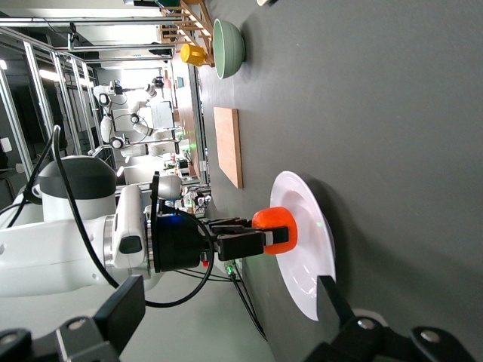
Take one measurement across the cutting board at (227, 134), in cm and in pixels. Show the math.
Real span ≈ 23.5 cm
Edge pixels: (225, 108), (231, 181)
Apparent span = √((231 - 225)² + (181 - 108)²) = 73 px
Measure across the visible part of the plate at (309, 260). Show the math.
Real span ≈ 20.7 cm
Edge pixels: (296, 174), (313, 320)
Apparent span = √((313 - 296)² + (320 - 174)²) = 147 px
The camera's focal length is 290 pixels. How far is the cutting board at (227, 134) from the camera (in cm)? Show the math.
Distance from the camera = focal length × real span / apparent span = 290 × 23.5 / 73 = 93.4 cm
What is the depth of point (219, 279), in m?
1.109
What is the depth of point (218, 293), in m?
1.060
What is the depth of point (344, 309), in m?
0.116
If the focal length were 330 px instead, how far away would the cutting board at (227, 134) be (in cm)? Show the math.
Distance from the camera = focal length × real span / apparent span = 330 × 23.5 / 73 = 106.2 cm
